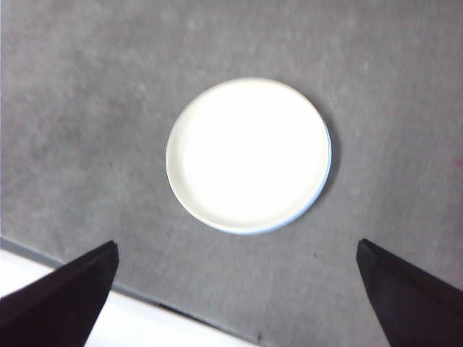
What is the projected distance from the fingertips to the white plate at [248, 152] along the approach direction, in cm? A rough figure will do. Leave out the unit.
30

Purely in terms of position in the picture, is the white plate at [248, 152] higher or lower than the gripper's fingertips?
higher

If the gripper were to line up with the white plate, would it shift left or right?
right

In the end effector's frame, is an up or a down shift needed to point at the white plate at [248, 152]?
down

